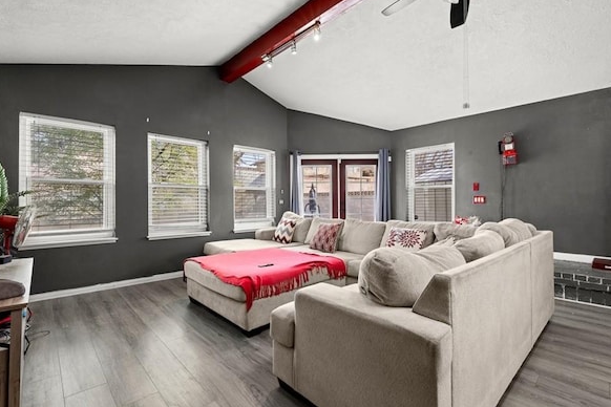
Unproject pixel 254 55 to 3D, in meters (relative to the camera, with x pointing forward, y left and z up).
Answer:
(4.15, 0.70, 2.06)

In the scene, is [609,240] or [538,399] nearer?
[538,399]

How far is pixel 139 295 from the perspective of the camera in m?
3.64

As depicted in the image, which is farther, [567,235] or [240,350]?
[567,235]

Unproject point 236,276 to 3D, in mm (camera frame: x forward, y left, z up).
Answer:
(2643, 606, -644)

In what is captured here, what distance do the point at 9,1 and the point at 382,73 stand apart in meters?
3.99

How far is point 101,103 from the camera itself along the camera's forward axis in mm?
3912

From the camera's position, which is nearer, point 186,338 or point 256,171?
point 186,338

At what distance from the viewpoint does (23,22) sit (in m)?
2.65

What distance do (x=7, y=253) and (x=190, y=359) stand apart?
2.06 meters

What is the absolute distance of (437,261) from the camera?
1532mm

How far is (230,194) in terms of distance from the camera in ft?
17.2

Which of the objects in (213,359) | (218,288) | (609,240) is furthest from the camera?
(609,240)

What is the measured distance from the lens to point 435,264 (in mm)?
1511

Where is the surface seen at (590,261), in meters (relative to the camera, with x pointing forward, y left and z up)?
(4.20, -4.11, -0.84)

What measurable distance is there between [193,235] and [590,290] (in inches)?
205

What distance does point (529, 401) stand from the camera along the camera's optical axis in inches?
64.8

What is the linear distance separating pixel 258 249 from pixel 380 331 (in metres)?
3.01

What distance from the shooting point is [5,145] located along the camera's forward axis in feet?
10.8

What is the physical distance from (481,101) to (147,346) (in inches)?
221

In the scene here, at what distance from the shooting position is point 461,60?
381 cm

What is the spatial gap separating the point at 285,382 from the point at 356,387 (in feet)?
1.95

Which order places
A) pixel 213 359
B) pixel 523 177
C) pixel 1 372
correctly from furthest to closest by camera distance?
pixel 523 177 > pixel 213 359 > pixel 1 372
